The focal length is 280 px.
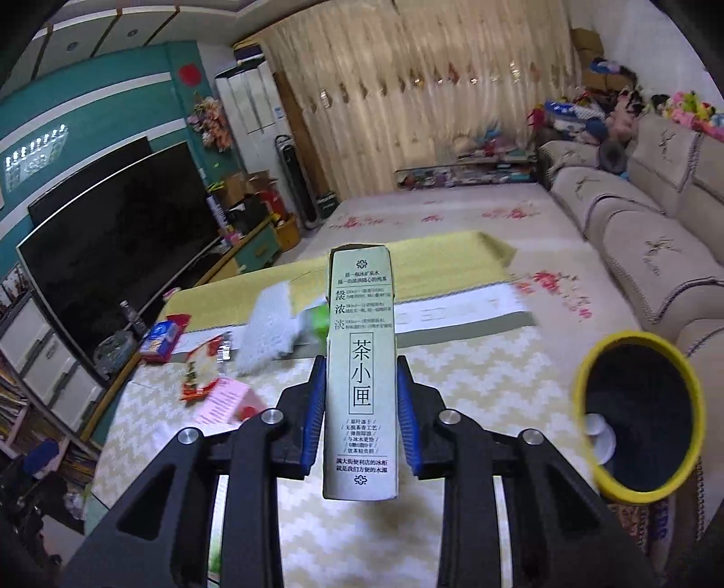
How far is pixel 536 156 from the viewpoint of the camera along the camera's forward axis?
175.3cm

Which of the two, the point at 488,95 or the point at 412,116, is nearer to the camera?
the point at 488,95

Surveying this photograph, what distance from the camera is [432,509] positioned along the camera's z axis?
159 mm

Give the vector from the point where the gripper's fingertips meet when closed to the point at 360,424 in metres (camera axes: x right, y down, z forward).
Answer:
(-0.001, 0.011, -0.033)

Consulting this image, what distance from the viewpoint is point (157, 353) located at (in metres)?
0.376

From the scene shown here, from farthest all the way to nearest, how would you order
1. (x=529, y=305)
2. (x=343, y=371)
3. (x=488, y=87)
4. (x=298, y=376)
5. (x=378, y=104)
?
(x=378, y=104) → (x=488, y=87) → (x=529, y=305) → (x=298, y=376) → (x=343, y=371)

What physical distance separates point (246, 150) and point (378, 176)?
1.338 metres

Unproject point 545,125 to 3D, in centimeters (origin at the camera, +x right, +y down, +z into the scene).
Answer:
(151.8, -140.5, 157.1)

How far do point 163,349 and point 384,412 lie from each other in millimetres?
455

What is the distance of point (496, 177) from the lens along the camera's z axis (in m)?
1.977

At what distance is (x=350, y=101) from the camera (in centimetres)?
222.6

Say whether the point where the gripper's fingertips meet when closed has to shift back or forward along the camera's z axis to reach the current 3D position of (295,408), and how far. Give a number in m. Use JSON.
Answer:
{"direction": "back", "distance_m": 0.048}

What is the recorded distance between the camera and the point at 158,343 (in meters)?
0.387

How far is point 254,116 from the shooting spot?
2.026 metres

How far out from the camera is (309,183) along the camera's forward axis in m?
2.461

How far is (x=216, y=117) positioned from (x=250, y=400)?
2601 millimetres

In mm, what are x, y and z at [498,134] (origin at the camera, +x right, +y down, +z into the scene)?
(1322, -1547, 2067)

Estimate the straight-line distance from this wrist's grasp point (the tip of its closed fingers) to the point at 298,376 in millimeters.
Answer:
191

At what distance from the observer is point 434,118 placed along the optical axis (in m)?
2.204

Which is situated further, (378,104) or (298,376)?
(378,104)

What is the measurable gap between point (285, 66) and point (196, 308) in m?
2.877

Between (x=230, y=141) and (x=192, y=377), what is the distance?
249.2 centimetres

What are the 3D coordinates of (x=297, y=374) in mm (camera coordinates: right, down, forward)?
(-70, 88, 304)

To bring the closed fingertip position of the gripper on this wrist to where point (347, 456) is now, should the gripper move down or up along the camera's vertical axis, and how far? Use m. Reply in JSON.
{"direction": "down", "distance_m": 0.023}

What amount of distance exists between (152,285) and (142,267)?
14.3 cm

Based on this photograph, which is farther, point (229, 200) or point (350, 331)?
point (229, 200)

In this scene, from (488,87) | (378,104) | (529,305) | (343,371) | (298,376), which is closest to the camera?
(343,371)
